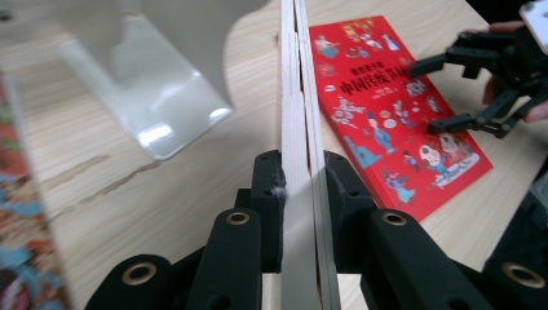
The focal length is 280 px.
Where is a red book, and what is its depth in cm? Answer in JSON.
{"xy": [418, 165], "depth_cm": 29.6}
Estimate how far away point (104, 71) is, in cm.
23.9
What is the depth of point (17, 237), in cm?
16.2
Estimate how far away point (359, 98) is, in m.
0.308
